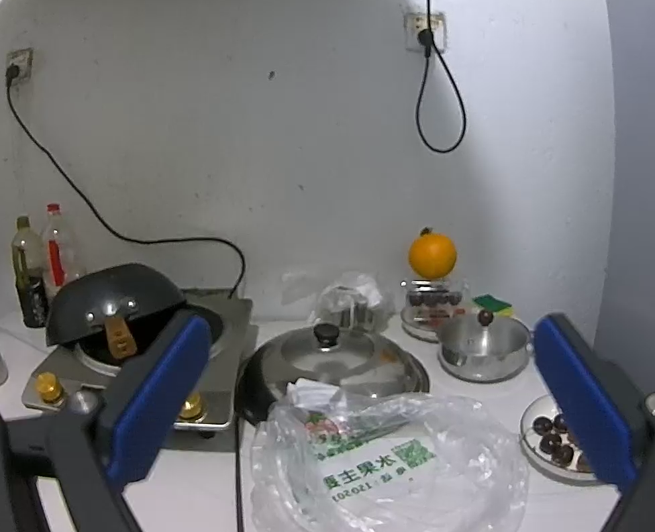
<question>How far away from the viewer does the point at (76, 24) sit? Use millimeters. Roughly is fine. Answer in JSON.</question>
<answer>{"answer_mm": 723}</answer>
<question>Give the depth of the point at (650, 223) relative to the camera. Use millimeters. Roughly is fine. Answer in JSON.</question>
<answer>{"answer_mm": 586}</answer>
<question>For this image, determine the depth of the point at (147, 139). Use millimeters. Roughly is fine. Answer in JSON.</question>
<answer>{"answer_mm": 815}</answer>
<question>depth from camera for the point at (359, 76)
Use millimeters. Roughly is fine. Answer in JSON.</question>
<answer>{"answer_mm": 799}</answer>
